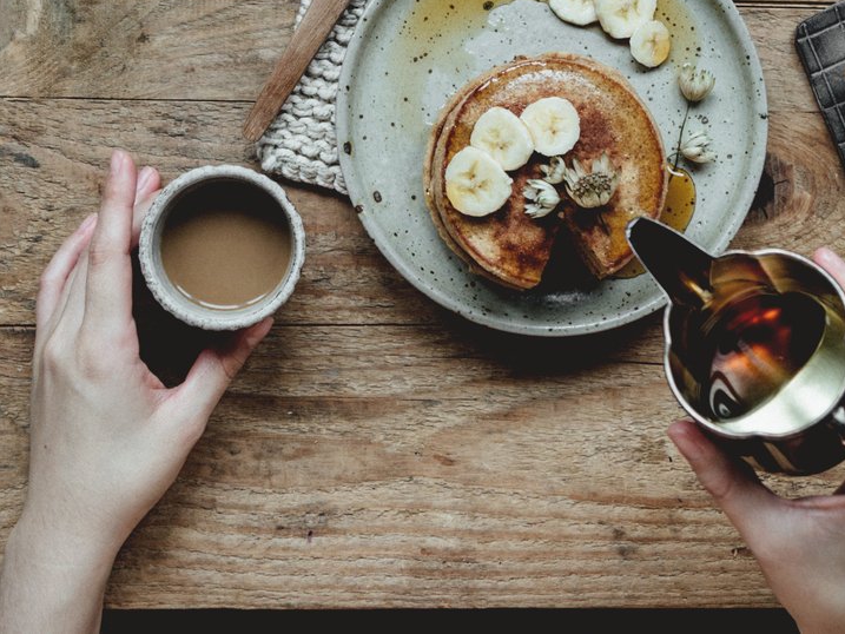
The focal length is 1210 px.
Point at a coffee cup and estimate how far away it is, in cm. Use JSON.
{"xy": [222, 248], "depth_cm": 59.0}
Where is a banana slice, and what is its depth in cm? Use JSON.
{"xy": [476, 183], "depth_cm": 60.5}
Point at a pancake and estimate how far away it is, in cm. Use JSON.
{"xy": [599, 133], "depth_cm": 61.7}
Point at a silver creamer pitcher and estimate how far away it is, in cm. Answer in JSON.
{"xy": [764, 355], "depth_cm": 54.5}
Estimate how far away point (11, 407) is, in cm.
64.2
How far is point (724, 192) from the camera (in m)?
0.638
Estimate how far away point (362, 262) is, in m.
0.647
